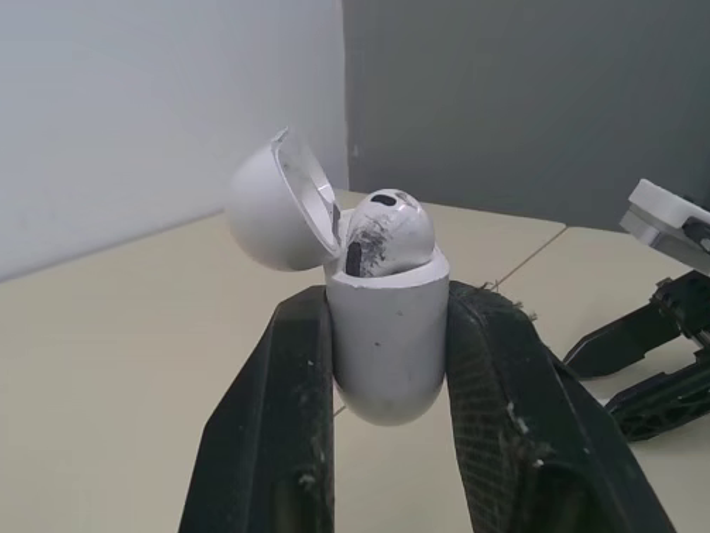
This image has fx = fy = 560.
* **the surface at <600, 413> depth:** 6.4 cm.
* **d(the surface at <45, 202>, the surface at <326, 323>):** 57.5 cm.
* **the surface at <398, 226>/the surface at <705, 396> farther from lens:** The surface at <705, 396>.
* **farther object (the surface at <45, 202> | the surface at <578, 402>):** The surface at <45, 202>.
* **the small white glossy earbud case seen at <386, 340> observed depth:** 8.2 cm.
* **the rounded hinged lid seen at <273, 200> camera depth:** 7.7 cm.
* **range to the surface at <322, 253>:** 8.1 cm.
